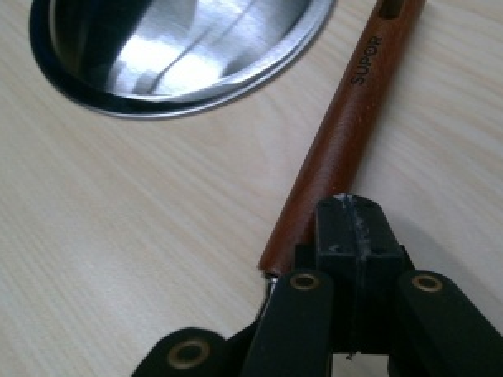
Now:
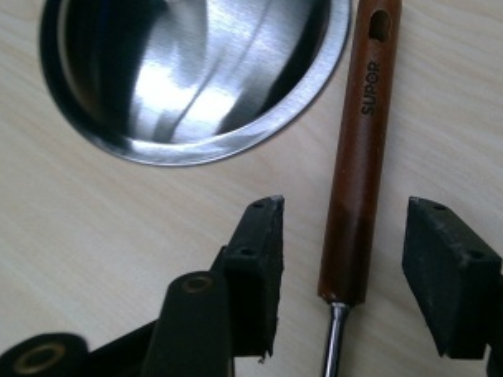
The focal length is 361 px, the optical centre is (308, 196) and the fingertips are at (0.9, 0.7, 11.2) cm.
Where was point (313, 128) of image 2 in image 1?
[276, 98]
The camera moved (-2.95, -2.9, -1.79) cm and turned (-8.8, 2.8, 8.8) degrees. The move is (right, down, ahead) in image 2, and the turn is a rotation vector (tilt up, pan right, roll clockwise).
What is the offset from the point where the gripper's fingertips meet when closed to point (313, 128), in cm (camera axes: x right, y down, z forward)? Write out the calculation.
In image 1: (276, 98)
Lens distortion: small
Corrected for the turn = (276, 98) rotated by (8.8, -2.8, -8.8) degrees = (236, 43)
Parallax in y = 43 - 128 = -85 px
Pixels from centre = 43 - 196 = -153 px
Depth = (focal length * move down - pixels from centre * move ahead) / parallax = (361 * (-2.9) - (-153) * (-1.79)) / (-85) = (-1046.9 - 273.87) / (-85) = -1320.77 / (-85) = 15.5 cm
Right of the camera = (x - centre x) * depth / focal length = (313 - 308) * 15.5 / 361 = 0.2 cm
Down from the camera = (y - centre y) * depth / focal length = (128 - 196) * 15.5 / 361 = -2.9 cm
Offset = (right, down, depth) - fingertips = (0.2, -2.9, 15.5) - (0.9, 0.7, 11.2) = (-0.7, -3.6, 4.3) cm
Between the fingers? no
